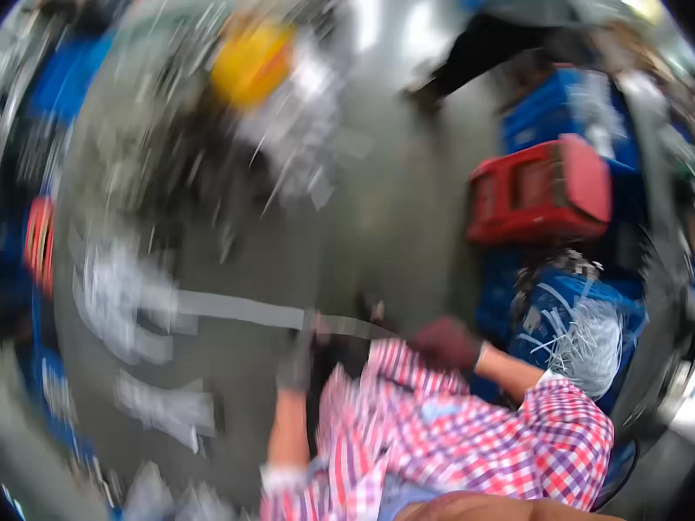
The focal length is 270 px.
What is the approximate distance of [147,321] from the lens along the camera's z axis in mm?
493

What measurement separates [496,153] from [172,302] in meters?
1.540

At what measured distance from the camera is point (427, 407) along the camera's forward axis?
0.283 meters

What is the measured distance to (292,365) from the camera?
1.217 feet

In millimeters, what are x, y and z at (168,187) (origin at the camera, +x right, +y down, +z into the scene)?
(-305, -125, 368)

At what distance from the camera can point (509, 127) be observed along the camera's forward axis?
3.492ft

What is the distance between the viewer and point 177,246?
1.557ft

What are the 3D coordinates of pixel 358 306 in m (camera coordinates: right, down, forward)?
(0.054, 0.219, 1.259)

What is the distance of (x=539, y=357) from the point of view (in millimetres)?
661

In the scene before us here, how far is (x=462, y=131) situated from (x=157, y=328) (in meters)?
1.617

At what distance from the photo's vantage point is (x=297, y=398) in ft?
1.219

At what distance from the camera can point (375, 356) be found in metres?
0.554

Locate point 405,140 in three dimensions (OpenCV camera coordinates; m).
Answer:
(0.326, -0.665, 1.353)

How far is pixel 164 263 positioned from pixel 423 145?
1.356m

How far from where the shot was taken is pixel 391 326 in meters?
1.213

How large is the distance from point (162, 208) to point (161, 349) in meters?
0.340
